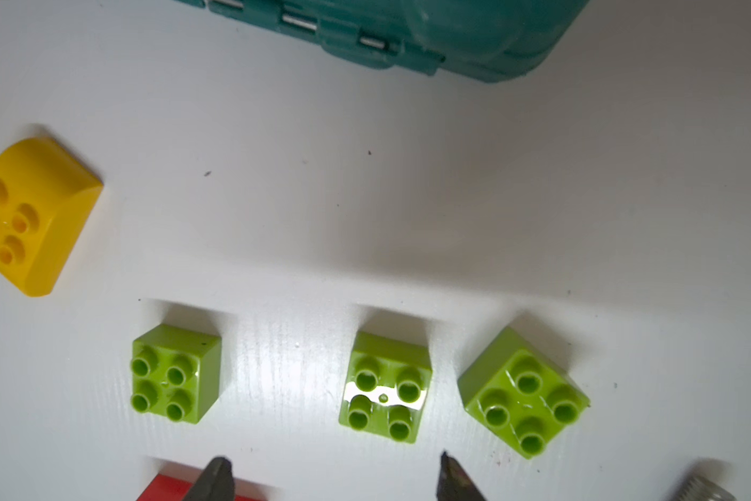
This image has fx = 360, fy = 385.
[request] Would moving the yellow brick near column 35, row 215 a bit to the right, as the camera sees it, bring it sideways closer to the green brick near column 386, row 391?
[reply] yes
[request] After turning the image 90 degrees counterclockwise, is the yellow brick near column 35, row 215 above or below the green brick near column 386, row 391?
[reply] below
